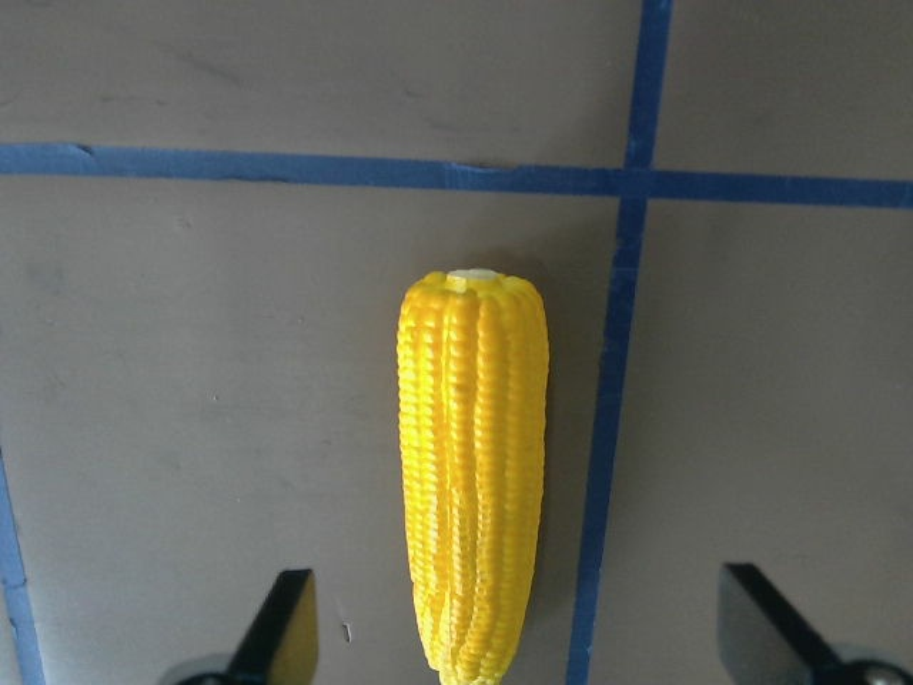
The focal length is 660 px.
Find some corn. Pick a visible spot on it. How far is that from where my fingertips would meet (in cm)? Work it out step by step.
Where the fingertips would meet: at (511, 581), depth ≈ 16.0 cm
Corn: at (474, 338), depth ≈ 19.9 cm
Ahead = object depth - fingertip depth = 19.9 - 16.0 = 3.9 cm
Right of the fingertips ≈ -0.8 cm
Down from the fingertips ≈ -5.9 cm
Straight-line distance = sqrt(ahead^2 + right^2 + down^2) = sqrt(3.9^2 + (-0.8)^2 + (-5.9)^2) = 7.1 cm
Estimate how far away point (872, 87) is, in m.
0.223
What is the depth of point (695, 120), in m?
0.225
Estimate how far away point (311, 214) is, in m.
0.232
